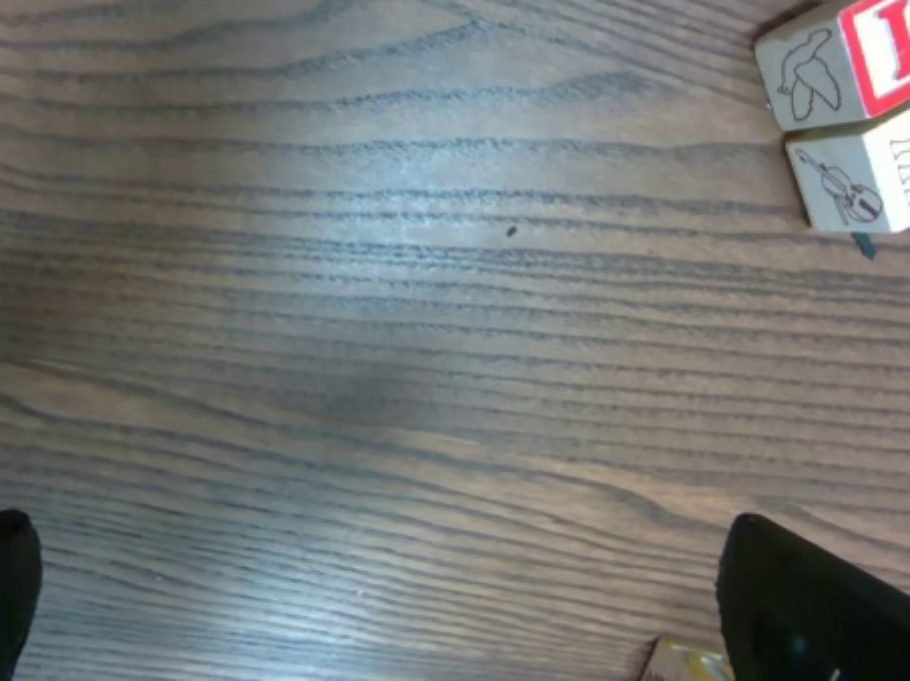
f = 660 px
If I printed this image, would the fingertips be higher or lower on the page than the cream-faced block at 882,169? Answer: The fingertips are lower in the image.
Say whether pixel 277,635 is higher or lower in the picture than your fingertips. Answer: In the picture, pixel 277,635 appears lower than the fingertips.
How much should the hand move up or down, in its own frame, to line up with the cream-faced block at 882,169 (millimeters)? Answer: Move the gripper 32 mm up.
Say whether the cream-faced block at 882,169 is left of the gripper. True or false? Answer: False
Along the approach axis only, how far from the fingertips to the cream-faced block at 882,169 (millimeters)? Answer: 107 mm more.
